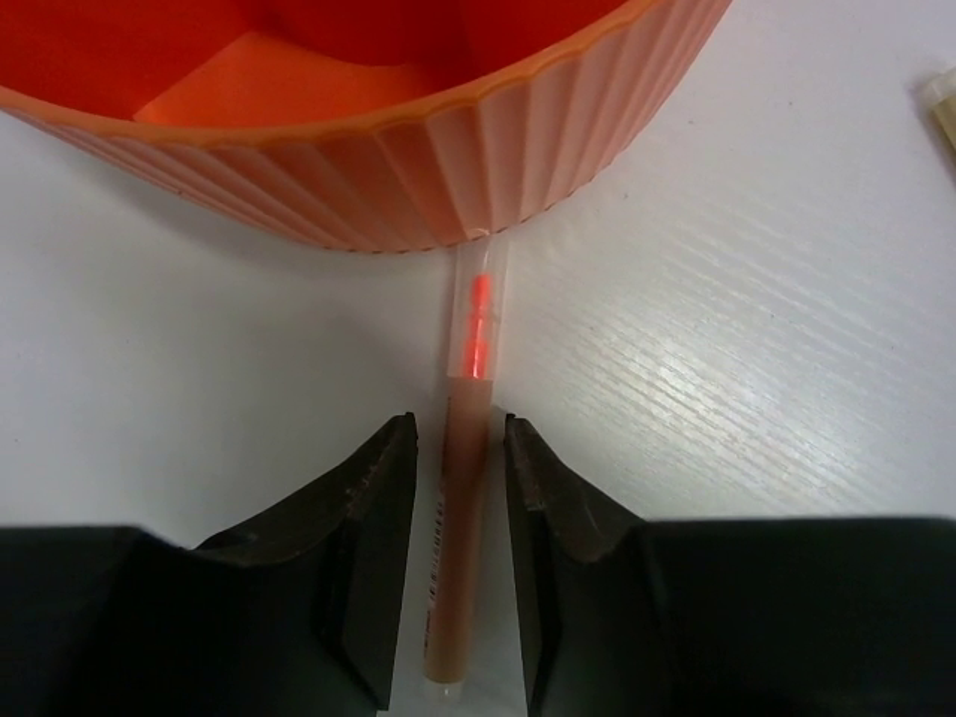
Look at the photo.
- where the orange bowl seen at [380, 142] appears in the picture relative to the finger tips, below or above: above
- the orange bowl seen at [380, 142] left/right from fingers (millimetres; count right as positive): -6
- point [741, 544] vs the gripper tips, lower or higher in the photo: lower
